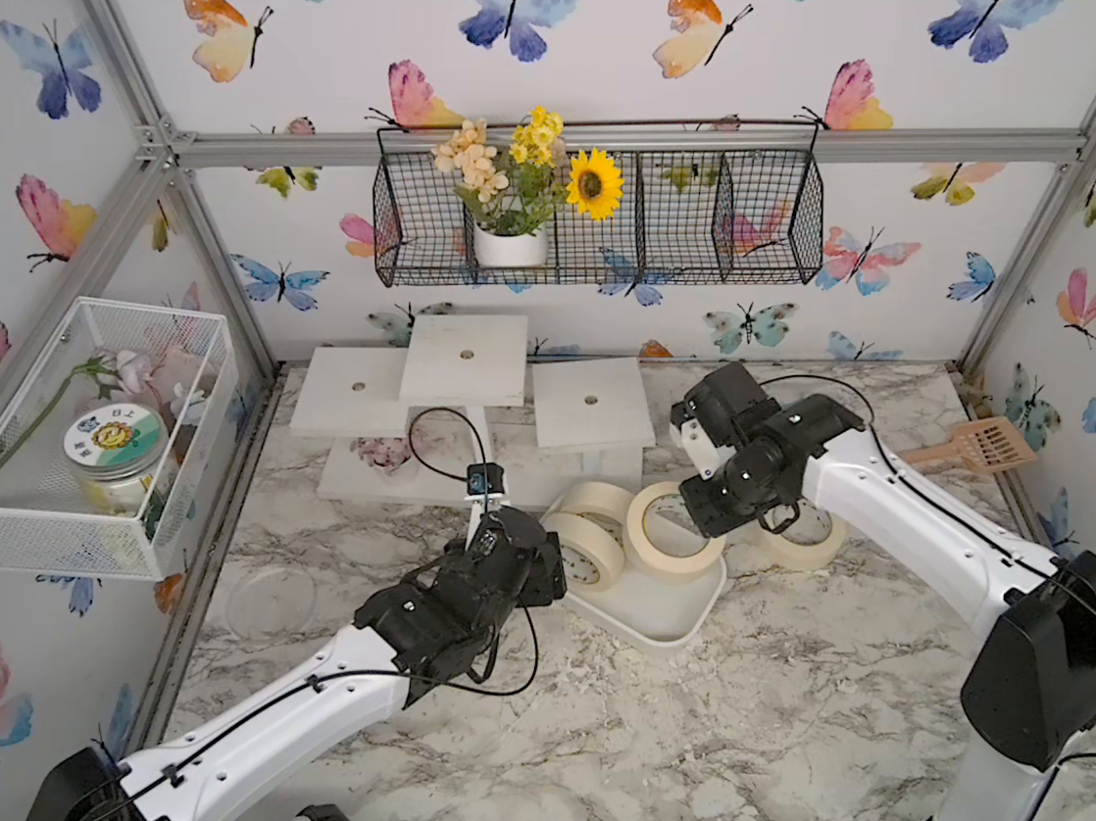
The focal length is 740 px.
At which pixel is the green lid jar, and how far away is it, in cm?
(113, 450), 65.6 cm
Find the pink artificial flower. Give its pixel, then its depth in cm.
(385, 452), 98.8 cm
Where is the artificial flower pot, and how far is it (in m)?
(511, 211), 0.944 m
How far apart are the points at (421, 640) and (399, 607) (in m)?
0.036
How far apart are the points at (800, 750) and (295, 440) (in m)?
0.828
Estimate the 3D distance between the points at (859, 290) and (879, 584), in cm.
46.7
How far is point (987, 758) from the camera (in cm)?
55.7
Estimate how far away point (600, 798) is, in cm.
81.7
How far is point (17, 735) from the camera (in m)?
0.736
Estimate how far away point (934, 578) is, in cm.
52.8
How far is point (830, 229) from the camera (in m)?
1.085
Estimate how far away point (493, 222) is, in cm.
94.6
